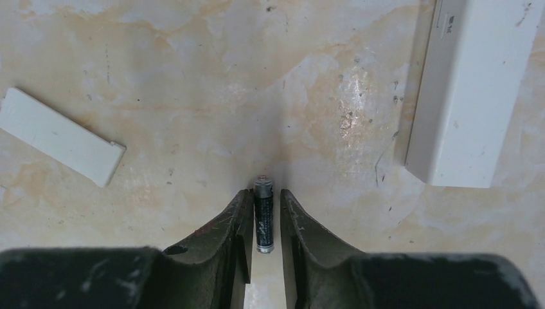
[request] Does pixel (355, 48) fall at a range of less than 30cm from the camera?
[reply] Yes
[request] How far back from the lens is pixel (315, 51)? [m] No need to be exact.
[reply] It's 0.13m away.
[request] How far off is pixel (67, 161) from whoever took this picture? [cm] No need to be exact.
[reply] Looks like 15cm.
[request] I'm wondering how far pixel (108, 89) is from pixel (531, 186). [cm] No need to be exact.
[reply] Just about 22cm.
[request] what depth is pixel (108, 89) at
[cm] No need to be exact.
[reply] I'd say 14cm.
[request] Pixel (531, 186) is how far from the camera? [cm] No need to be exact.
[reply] Close to 14cm.
